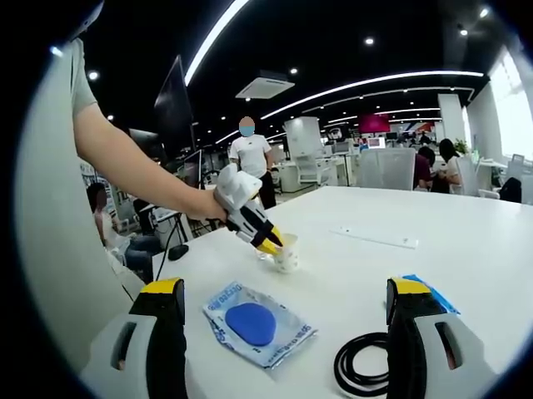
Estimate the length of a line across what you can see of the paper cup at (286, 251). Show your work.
True size ≈ 9.8 cm
Edges: (286, 233), (286, 273)
Apparent size = 273 − 233 = 40 px
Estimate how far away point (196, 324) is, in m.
0.264
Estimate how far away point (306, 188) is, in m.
3.837
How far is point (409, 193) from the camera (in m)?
0.783
